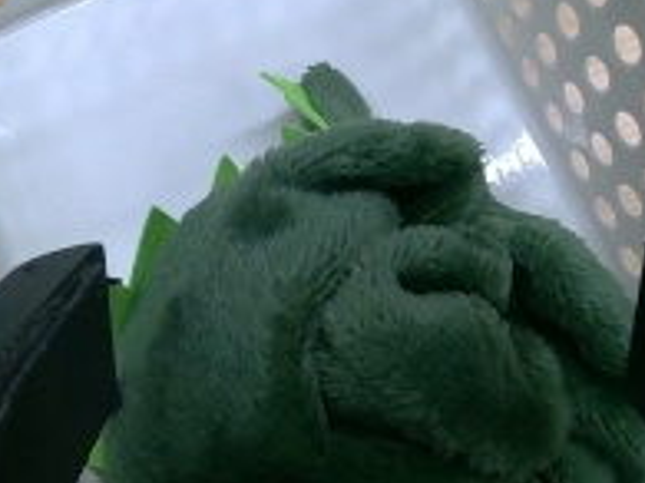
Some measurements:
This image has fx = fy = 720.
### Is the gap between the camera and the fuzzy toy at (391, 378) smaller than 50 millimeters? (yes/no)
No

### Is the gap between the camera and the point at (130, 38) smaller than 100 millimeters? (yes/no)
No

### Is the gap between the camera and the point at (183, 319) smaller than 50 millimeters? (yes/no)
No

